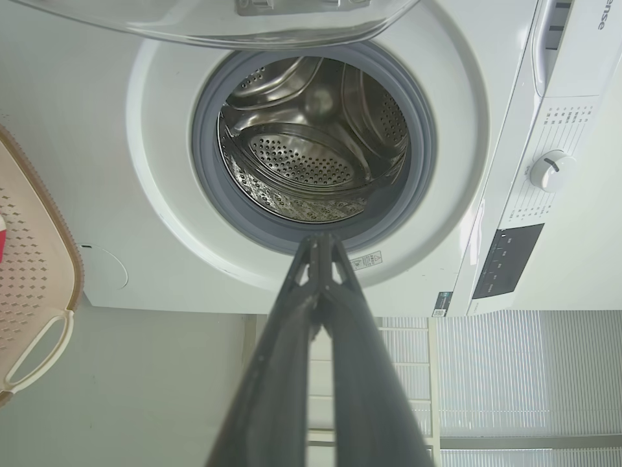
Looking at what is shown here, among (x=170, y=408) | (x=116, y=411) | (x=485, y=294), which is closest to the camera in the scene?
(x=485, y=294)

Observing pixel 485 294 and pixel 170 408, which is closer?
pixel 485 294

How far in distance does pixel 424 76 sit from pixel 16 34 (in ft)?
1.640

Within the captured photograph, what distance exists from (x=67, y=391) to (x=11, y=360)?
1.010 ft

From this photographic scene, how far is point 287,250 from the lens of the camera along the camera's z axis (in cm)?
55.4

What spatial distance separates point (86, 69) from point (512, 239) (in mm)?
649

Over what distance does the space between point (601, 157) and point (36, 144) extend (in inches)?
32.16

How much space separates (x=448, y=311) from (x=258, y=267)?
0.360 m

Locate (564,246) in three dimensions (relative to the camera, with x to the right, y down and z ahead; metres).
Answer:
(0.439, 0.023, 0.525)

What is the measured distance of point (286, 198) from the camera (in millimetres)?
565

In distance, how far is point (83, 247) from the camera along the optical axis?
0.564m

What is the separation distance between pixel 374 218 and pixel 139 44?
39.3cm

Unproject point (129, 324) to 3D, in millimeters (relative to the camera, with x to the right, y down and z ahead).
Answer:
(-461, 231, 828)

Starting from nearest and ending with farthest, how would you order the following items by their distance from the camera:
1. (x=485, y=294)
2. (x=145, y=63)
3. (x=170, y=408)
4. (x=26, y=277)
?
1. (x=145, y=63)
2. (x=26, y=277)
3. (x=485, y=294)
4. (x=170, y=408)

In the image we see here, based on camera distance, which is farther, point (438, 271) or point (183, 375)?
point (183, 375)

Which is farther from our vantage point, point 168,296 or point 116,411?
point 116,411

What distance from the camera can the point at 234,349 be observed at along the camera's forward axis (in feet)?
5.309

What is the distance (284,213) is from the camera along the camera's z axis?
1.862ft

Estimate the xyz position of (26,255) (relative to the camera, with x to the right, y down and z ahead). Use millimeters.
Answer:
(-404, 31, 457)

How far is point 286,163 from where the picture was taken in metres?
0.864

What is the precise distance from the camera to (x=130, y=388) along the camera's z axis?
831mm

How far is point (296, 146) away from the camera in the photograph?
835 millimetres

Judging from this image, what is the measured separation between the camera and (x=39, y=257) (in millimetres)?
460
